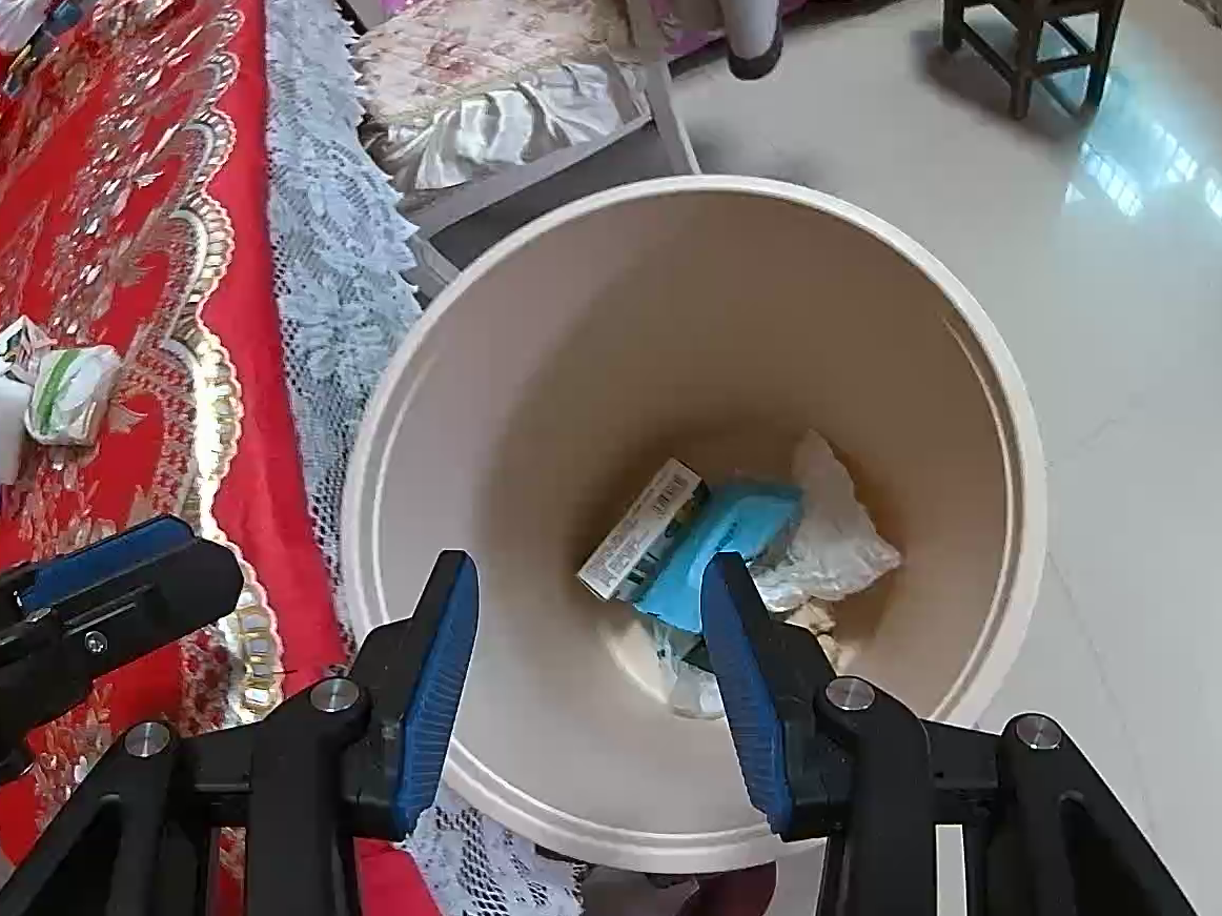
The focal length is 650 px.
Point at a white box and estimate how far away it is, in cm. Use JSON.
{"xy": [642, 528], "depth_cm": 42.4}
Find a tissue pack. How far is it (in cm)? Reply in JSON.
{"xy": [68, 392], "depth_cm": 26.5}
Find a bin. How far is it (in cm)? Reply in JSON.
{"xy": [1025, 416], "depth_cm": 18.3}
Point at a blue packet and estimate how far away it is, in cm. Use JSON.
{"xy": [741, 516], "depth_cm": 40.8}
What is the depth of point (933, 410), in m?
0.25
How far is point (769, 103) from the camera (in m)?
1.16
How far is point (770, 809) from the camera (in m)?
0.07
